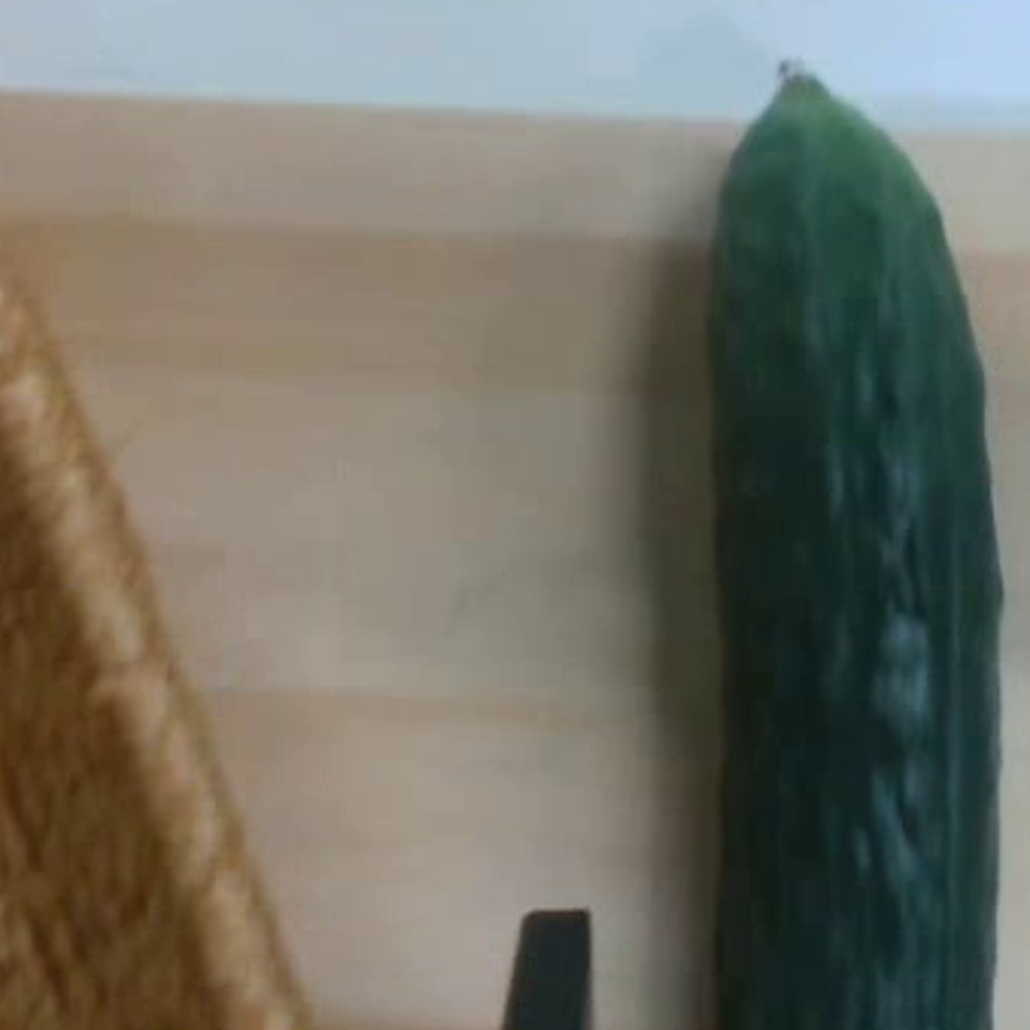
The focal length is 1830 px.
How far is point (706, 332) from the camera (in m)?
0.287
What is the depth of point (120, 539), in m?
0.213
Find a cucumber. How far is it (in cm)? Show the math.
Pixel: (852, 727)
Edge pixels: (724, 668), (997, 665)
Apparent size = sqrt((997 - 724)**2 + (668 - 665)**2) = 273 px
True size ~ 4.0 cm
Distance from the camera = focal length * true size / apparent size = 1830 * 4.0 / 273 = 26.8 cm
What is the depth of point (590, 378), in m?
0.300
